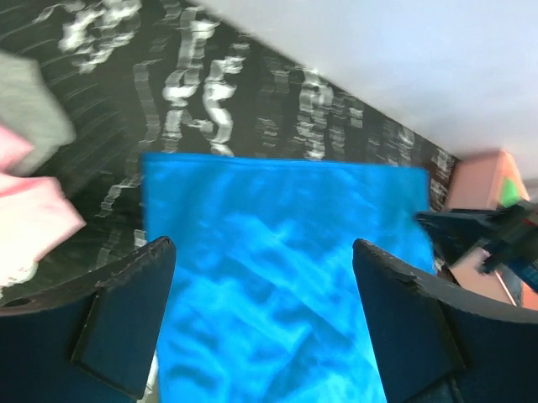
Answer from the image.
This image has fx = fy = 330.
### Along the approach direction, how far is the pink shirt at pixel x=25, y=217 past the fingertips?
Roughly 3.8 cm ahead of the tips.

### How far ahead along the tool axis is the napkin at pixel x=277, y=252 from the TCP?
Looks like 10.8 cm.

### My fingers vs the napkin at pixel x=277, y=252: how far apart, left to right?
Estimate: 0.9 cm to the right.

### How far is the pink shirt at pixel x=25, y=217 displaced sideways from the gripper fingers?
From here, 14.6 cm to the left.

